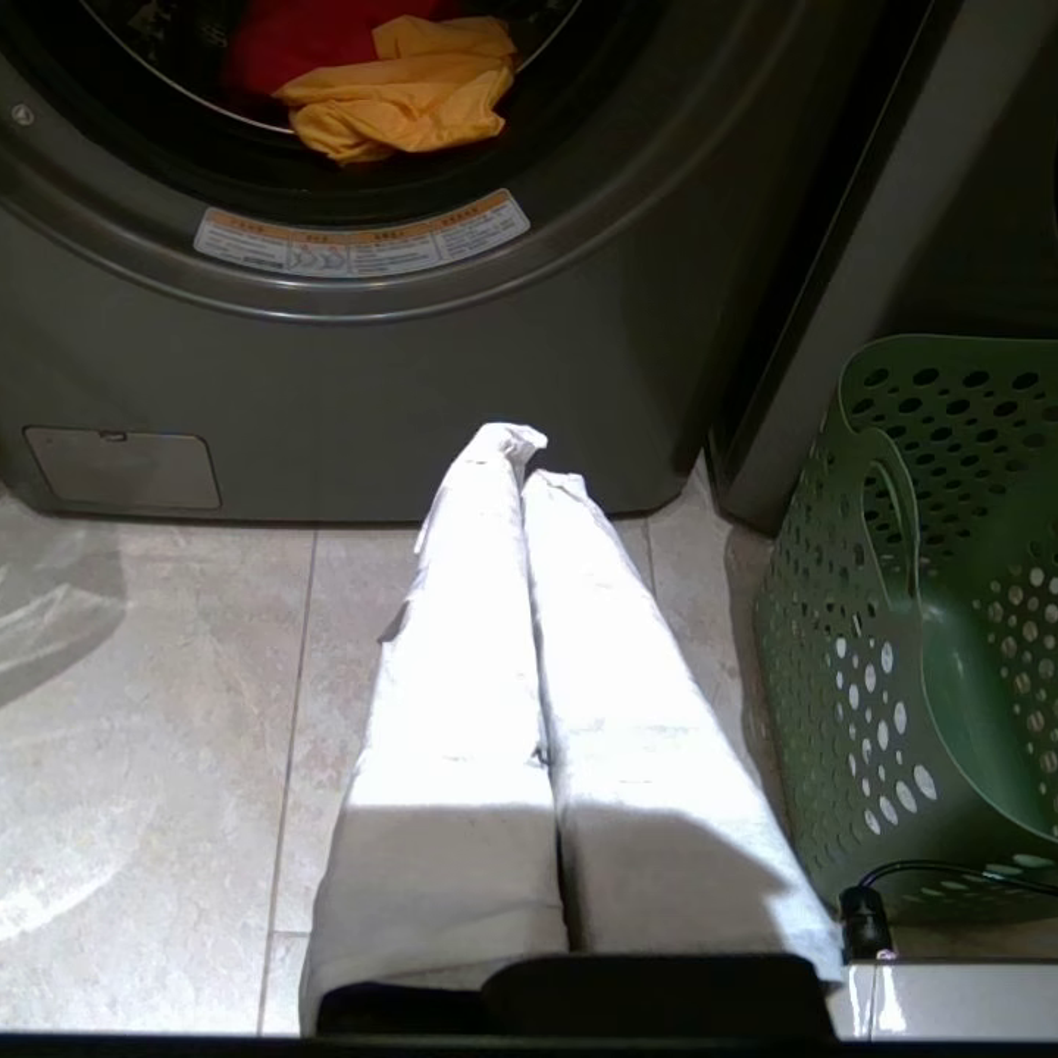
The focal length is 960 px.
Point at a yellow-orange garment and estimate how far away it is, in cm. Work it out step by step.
Pixel: (412, 100)
Opposite edges: (287, 105), (512, 68)
Apparent span = sqrt((512 - 287)^2 + (105 - 68)^2) = 228 px
Actual span ≈ 17.0 cm
Distance = focal length * actual span / apparent span = 960 * 17.0 / 228 = 71.6 cm
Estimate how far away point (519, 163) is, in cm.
66.8
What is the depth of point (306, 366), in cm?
76.7
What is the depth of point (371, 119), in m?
0.693
